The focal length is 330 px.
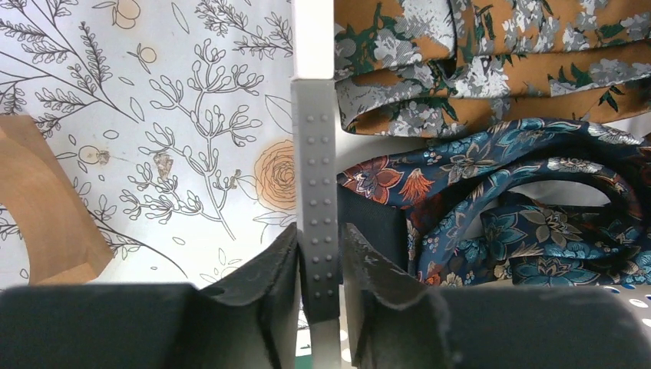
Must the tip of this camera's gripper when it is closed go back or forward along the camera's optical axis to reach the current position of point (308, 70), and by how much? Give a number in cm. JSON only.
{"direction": "back", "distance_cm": 4.9}

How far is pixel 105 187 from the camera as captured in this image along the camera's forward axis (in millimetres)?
160

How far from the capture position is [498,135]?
172mm

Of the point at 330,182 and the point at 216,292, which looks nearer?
the point at 216,292

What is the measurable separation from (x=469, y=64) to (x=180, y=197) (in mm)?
161

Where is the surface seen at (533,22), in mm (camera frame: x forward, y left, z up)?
(166, -105, 84)

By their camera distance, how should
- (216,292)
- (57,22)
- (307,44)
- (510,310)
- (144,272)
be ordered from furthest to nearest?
(144,272) > (57,22) > (307,44) > (216,292) > (510,310)

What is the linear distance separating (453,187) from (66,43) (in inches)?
8.21

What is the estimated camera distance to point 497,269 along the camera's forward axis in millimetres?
205

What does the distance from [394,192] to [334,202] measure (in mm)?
83

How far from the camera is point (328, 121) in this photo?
10.2 centimetres

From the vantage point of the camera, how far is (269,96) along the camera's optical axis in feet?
0.563

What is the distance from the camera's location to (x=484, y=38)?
0.157m

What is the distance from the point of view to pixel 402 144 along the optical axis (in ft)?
0.659

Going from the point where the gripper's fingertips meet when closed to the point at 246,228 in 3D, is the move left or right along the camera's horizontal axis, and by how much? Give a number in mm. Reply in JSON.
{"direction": "left", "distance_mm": 43}

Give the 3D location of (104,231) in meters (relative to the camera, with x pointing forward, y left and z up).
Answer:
(0.164, 0.112, -0.022)

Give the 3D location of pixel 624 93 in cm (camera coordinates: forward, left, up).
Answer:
(19.8, -18.0, 5.7)

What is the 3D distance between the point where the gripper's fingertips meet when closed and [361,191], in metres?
0.040

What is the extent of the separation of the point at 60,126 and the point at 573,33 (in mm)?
262

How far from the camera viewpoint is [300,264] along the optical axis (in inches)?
4.36

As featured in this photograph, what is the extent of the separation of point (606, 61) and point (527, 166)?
0.244 ft

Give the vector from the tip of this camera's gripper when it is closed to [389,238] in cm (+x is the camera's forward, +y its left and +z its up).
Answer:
(4.9, -4.0, -1.2)

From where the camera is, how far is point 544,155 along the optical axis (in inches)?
7.49

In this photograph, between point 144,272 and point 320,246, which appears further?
point 144,272

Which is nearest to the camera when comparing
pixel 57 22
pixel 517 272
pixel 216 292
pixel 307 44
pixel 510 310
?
pixel 510 310

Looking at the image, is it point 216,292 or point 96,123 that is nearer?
point 216,292

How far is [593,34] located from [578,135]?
5.8 cm
